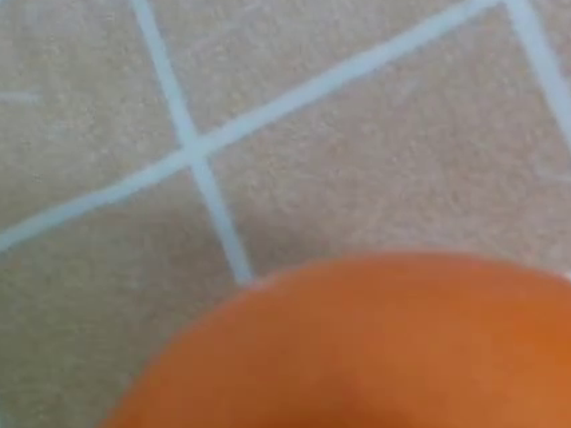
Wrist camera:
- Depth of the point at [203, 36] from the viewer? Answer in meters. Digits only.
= 0.188
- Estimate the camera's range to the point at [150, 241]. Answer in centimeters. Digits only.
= 18.7
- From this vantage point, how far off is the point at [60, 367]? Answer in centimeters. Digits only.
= 18.9
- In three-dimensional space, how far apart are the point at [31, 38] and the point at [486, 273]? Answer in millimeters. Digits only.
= 101
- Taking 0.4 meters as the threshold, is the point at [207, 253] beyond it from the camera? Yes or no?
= No.
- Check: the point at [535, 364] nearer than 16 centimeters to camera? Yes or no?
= Yes.
